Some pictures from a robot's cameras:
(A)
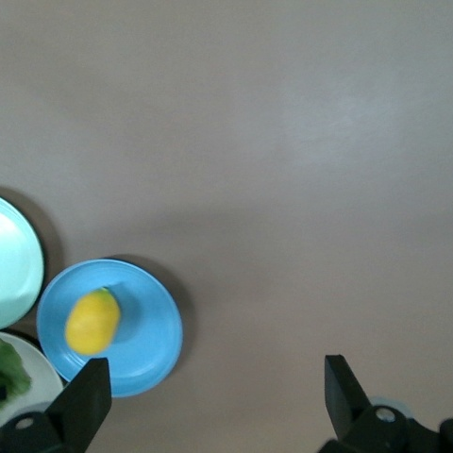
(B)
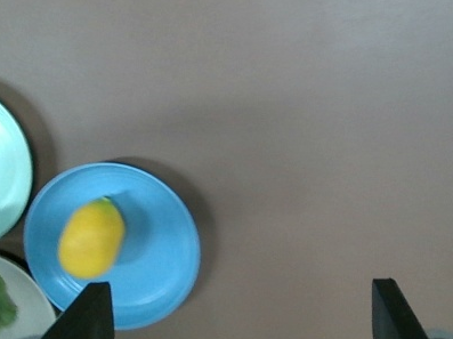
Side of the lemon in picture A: left.
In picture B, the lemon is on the left.
